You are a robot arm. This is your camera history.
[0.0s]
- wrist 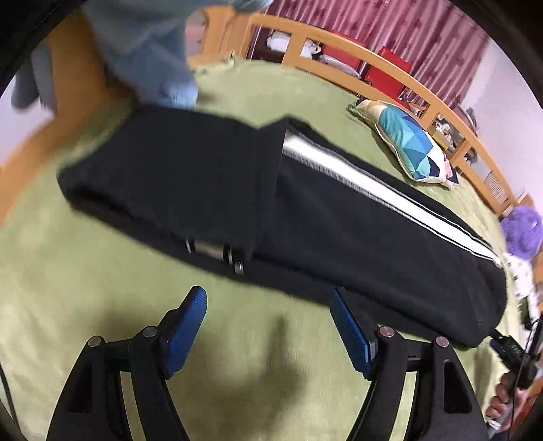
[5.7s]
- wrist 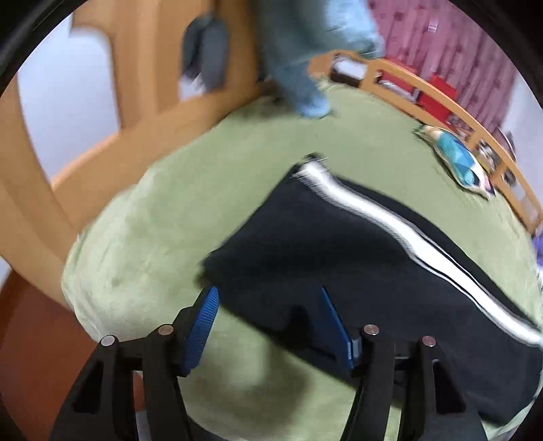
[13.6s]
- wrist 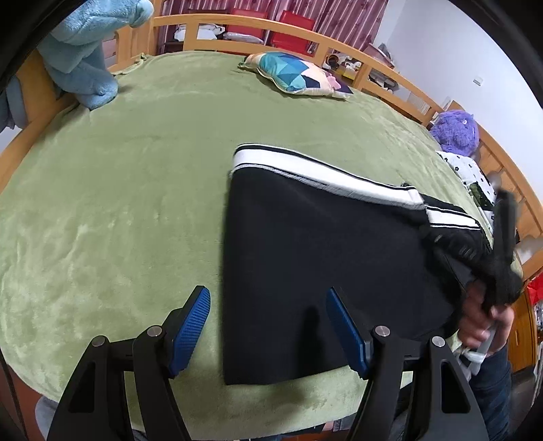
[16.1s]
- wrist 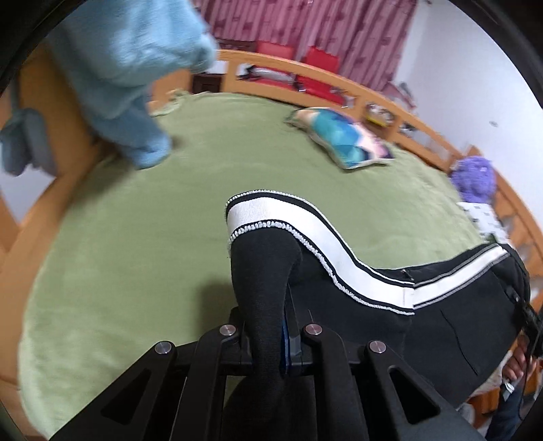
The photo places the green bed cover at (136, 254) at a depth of 9.9 inches.
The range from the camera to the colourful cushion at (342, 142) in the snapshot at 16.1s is 22.5 inches.
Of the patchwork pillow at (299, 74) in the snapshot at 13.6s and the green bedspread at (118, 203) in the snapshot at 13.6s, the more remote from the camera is the patchwork pillow.
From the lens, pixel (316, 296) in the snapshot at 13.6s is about 6.9 inches away.
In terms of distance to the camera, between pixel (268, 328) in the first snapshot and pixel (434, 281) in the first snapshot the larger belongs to pixel (434, 281) in the first snapshot.
